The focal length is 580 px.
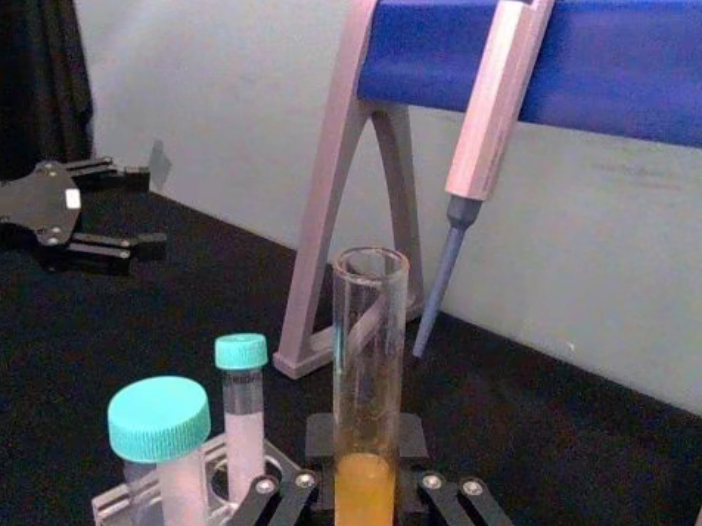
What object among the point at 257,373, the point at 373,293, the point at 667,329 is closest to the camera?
the point at 373,293

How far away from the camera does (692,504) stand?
336mm

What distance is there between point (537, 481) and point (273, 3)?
51.4cm

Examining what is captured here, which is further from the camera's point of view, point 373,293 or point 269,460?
point 269,460

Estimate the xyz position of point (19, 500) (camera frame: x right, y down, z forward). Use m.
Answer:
(-0.180, 0.129, 0.312)

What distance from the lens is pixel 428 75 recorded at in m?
0.35

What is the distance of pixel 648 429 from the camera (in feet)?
1.30

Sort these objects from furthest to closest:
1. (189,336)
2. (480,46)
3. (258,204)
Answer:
1. (258,204)
2. (189,336)
3. (480,46)

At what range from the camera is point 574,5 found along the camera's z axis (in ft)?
0.97

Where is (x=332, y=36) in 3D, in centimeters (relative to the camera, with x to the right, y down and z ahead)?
(-1.8, -22.1, 55.9)

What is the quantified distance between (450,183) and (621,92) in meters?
0.09

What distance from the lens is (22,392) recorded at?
1.316 feet

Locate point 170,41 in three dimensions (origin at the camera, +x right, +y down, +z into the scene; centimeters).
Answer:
(-23.8, -29.2, 74.9)

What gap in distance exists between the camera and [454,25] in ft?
1.12

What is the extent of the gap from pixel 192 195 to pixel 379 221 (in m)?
0.35

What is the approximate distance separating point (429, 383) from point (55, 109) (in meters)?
0.81

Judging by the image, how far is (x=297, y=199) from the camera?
0.66 metres

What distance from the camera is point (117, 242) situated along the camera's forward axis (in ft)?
1.19

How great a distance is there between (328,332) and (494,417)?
14.7 cm

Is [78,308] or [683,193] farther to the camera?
[78,308]

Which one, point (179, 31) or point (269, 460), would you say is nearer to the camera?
point (269, 460)

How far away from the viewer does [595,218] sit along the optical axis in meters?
0.43

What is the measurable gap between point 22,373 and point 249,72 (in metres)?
0.40
